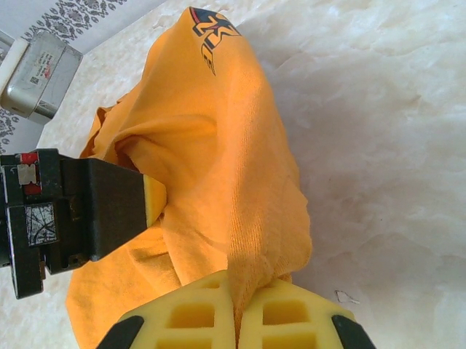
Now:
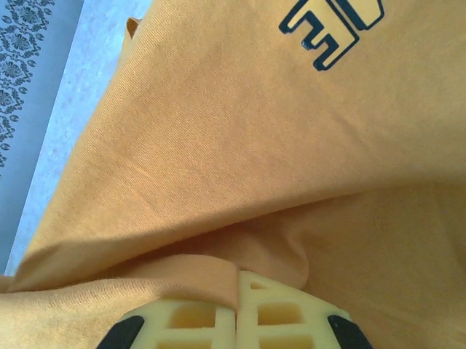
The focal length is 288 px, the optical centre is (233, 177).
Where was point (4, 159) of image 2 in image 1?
out of view
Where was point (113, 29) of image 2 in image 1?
[84, 113]
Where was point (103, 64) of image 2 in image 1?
[75, 140]
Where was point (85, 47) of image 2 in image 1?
[58, 127]
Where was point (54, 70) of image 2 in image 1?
[25, 146]
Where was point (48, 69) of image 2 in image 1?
[20, 145]
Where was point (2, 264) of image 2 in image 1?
out of view
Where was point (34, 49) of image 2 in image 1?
[9, 129]
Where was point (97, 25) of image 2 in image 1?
[70, 109]
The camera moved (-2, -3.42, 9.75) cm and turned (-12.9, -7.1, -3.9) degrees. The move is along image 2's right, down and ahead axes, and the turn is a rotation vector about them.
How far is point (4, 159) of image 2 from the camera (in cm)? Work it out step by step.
Same point in image 1: out of view, so can't triangulate
Estimated depth ~ 55.6 cm
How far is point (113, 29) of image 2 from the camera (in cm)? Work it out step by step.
Same point in image 1: (84, 113)
Lens distortion: small
Without the rotation = (84, 113) rotated by (12.9, 7.1, 3.9) degrees = (124, 36)
Shift in x = 124 - 113 = 11 px
Pixels from centre = 124 - 233 = -109 px
Depth = (focal length * move right - pixels from centre * move ahead) / shift = (288 * (-2) - (-109) * 9.75) / 11 = (-576 - (-1062.75)) / 11 = 486.75 / 11 = 44.2 cm
